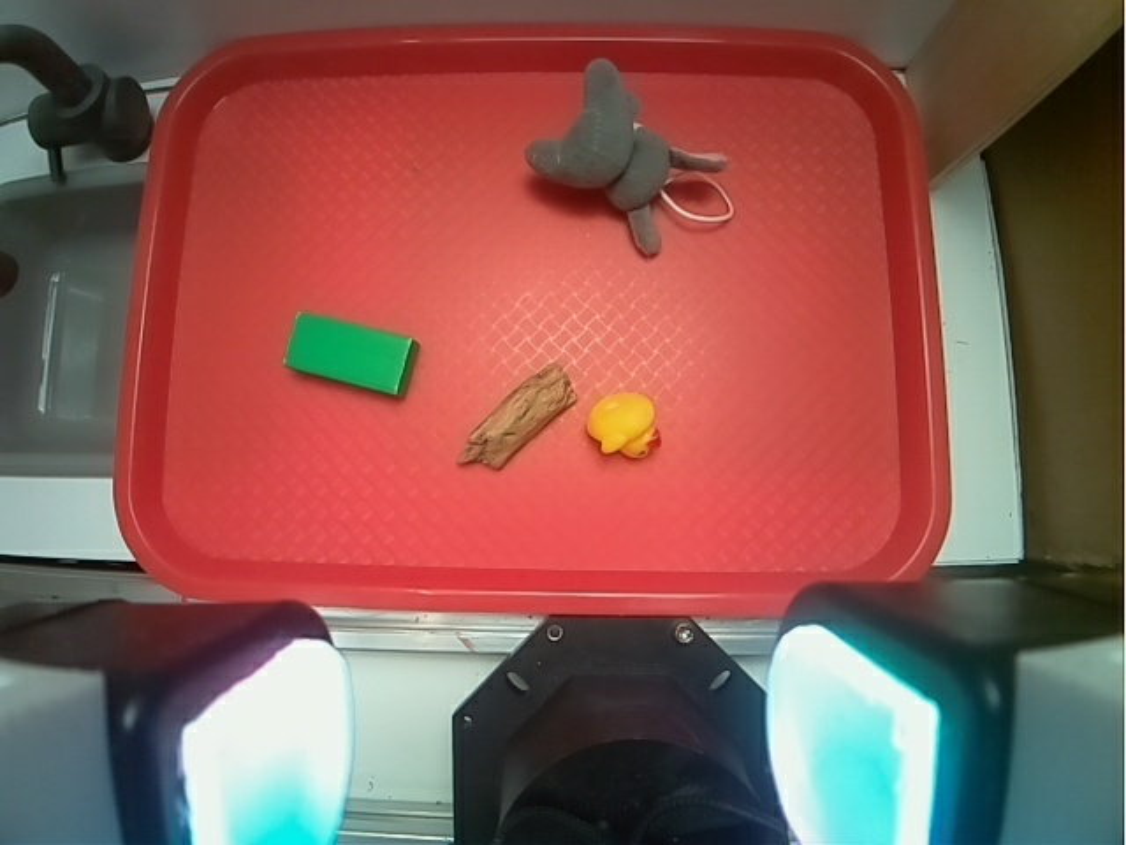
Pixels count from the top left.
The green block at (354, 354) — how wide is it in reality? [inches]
1.2 in
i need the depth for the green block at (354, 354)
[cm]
29.1 cm
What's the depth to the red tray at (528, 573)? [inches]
11.4 in
